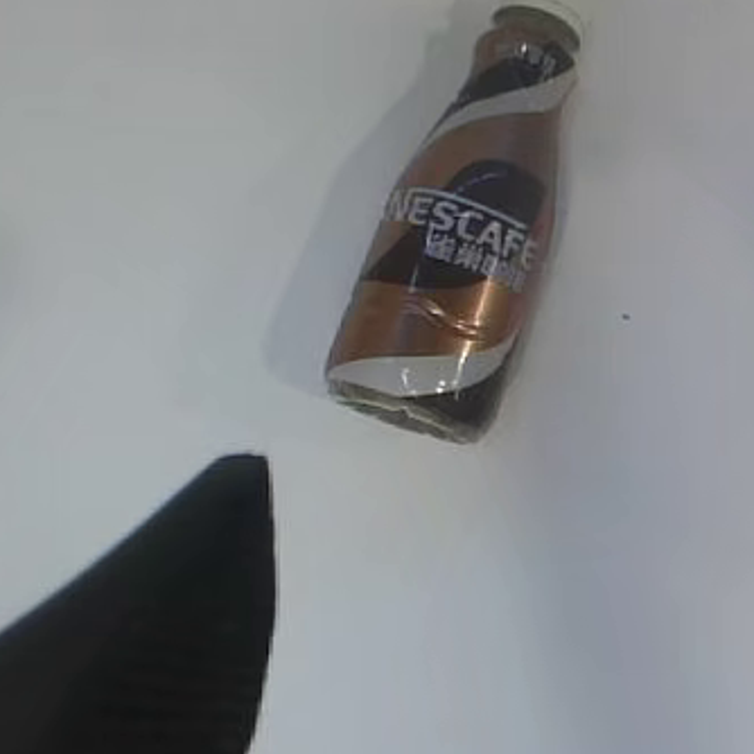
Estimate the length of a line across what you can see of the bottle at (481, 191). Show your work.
Actual size ≈ 5.1 cm
Opposite edges: (410, 165), (554, 219)
Size in the image = √((554 − 410)² + (219 − 165)²) = 154 px
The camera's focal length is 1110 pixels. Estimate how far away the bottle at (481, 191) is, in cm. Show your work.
Depth = focal length × actual size ÷ size in the image = 1110 × 5.1 ÷ 154 = 36.8 cm
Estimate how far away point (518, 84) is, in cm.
37.8
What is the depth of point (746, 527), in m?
0.403
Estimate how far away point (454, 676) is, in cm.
38.0
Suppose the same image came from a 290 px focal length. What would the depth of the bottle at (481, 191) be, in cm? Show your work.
Depth = focal length × actual size ÷ size in the image = 290 × 5.1 ÷ 154 = 9.6 cm
